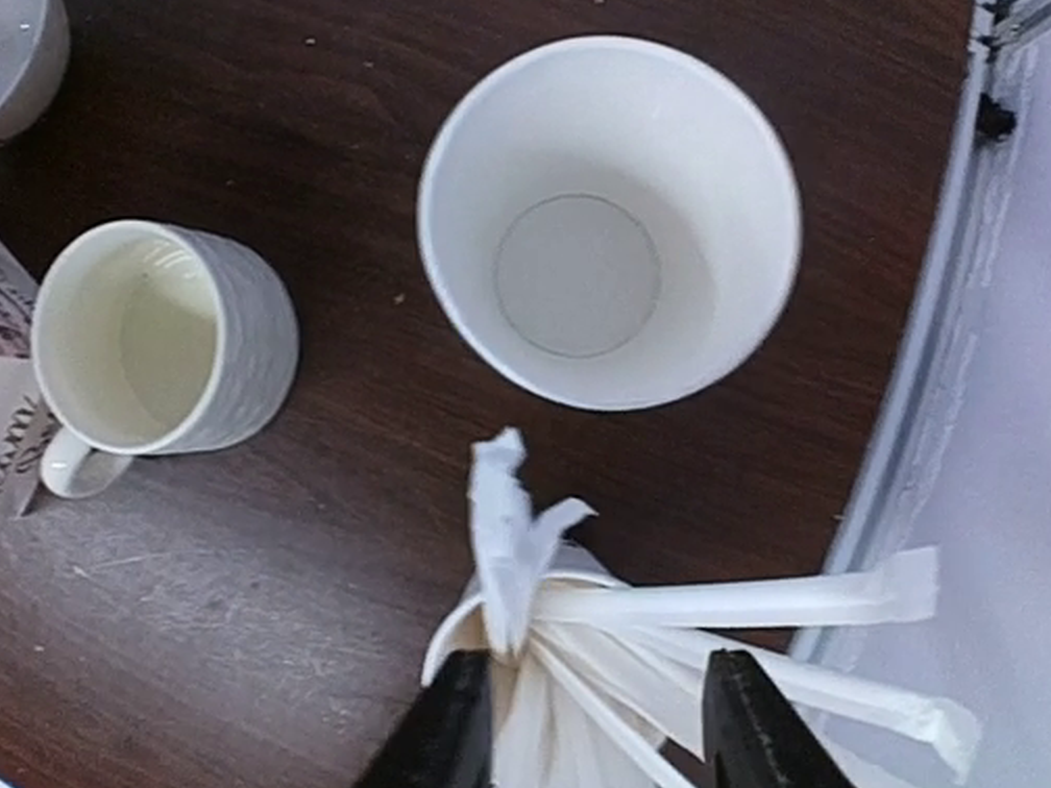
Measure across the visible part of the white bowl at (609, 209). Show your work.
Actual span ≈ 8.8 cm
Opposite edges: (526, 54), (694, 391)
Span in the image = √((694 − 526)² + (391 − 54)²) = 377 px
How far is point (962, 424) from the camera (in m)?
0.377
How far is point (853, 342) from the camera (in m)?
0.352
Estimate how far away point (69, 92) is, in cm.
30.6
